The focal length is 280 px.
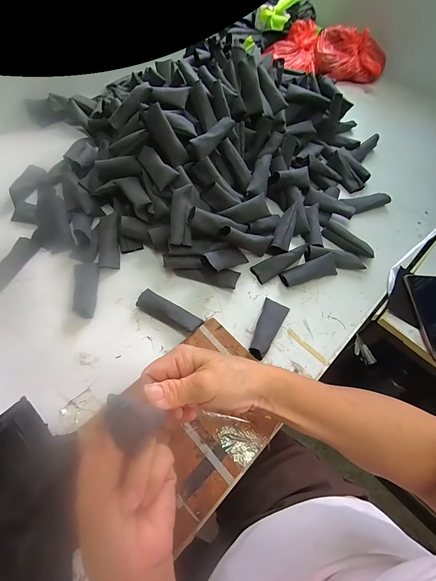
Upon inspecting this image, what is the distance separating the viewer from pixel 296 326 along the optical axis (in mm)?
465

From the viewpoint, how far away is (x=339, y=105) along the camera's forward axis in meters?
0.687

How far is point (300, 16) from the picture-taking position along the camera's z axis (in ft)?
2.803

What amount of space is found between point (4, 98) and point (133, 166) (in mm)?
535

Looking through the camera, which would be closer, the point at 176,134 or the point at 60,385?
the point at 60,385

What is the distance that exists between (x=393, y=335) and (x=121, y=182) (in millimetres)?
549

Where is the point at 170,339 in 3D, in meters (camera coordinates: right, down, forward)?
(-0.075, 0.078, 0.438)

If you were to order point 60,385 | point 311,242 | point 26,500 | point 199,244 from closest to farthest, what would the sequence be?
point 26,500 < point 60,385 < point 199,244 < point 311,242

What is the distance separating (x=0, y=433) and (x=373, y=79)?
1.287 m

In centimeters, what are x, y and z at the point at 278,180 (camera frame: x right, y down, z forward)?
(12.0, -21.5, 54.5)

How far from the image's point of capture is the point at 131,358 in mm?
421

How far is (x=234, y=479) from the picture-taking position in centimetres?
34.4

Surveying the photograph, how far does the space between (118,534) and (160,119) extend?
54.3cm

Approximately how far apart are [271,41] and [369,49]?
0.313 metres

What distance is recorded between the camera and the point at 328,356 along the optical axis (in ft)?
1.451

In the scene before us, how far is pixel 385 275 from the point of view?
1.712ft

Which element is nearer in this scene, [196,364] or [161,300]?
[196,364]

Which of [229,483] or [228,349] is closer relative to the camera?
[229,483]

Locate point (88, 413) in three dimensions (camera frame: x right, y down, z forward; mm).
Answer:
(-176, 168, 381)

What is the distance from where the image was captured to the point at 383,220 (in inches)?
23.51

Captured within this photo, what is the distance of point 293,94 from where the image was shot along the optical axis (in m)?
0.663

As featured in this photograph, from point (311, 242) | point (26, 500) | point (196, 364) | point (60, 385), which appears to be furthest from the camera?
point (311, 242)

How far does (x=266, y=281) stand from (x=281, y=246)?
72 mm
